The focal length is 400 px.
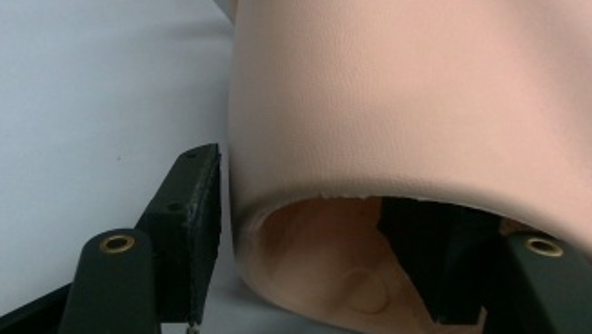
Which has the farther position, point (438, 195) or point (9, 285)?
point (9, 285)

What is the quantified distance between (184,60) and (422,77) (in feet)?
0.456

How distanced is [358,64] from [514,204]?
0.113 ft

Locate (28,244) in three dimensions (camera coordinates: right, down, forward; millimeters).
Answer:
(-78, 23, 110)

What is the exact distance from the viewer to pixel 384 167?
0.062 m

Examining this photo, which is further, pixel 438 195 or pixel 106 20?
pixel 106 20

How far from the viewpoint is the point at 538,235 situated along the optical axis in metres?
0.069

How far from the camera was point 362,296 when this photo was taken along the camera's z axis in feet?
0.359

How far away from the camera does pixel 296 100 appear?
0.236 feet

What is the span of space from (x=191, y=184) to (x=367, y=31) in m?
0.045

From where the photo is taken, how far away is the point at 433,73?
0.072 metres

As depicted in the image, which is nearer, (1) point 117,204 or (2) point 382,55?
(2) point 382,55

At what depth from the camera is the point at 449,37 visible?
0.250 feet

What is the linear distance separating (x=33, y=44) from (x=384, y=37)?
6.07 inches

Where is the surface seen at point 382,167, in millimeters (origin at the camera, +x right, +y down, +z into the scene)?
(13, 0, 62)

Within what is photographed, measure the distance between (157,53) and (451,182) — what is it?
0.157 meters

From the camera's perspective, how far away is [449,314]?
0.247ft

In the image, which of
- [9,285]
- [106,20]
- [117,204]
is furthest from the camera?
[106,20]

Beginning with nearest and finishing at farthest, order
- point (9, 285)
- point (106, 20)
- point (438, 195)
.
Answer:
point (438, 195) → point (9, 285) → point (106, 20)

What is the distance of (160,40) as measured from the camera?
18.5cm

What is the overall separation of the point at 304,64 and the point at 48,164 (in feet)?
0.336

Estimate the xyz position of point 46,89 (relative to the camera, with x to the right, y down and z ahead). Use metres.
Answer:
(-0.097, -0.030, 0.145)

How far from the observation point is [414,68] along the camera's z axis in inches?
2.81
